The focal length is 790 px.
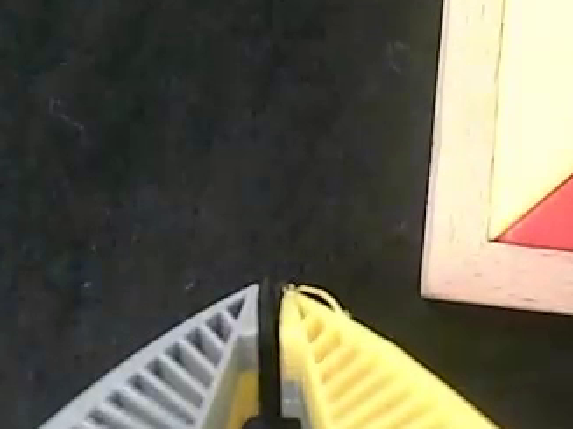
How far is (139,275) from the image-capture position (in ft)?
0.458

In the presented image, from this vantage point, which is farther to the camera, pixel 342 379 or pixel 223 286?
pixel 223 286

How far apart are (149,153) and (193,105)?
0.45 inches

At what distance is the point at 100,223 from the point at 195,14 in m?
0.041

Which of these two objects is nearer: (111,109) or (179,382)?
(179,382)

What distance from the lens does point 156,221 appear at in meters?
0.140

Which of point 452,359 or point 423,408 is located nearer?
point 423,408

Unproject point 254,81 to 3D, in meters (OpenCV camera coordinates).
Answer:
(-0.006, -0.024, 0.140)

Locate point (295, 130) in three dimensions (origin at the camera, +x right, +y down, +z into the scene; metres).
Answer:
(0.002, -0.015, 0.140)

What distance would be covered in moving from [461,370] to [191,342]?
1.99 inches

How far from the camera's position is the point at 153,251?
0.140 metres

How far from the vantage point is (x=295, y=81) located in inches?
5.52

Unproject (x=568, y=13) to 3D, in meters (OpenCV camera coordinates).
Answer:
(0.049, -0.035, 0.135)

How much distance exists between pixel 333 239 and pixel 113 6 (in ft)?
0.189

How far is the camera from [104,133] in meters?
0.141

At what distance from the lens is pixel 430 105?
5.46 inches

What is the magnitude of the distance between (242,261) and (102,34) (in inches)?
1.89

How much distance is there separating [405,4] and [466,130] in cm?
2.6

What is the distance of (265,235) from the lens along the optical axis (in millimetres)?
139

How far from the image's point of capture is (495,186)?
0.134m

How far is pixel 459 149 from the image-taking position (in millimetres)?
135
